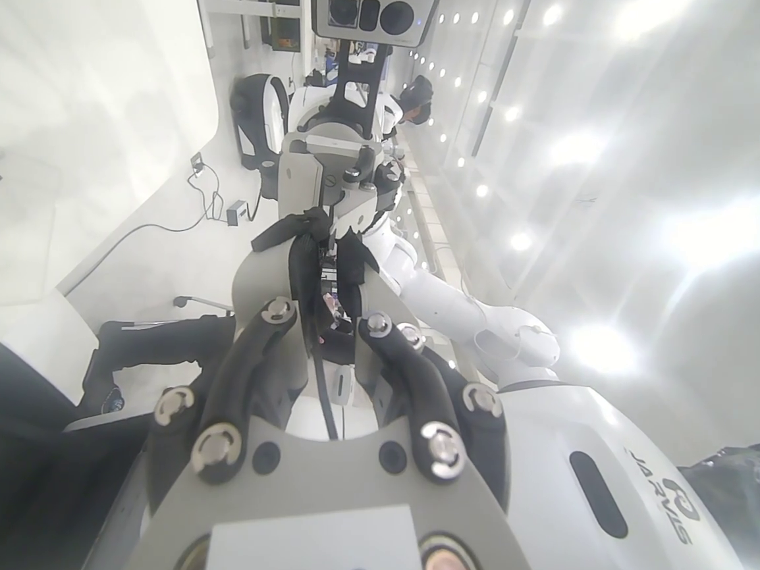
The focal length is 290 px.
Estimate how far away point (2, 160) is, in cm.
20.3
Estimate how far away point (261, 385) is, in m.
0.076
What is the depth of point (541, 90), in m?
4.519
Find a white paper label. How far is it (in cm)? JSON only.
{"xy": [363, 553], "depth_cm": 4.8}
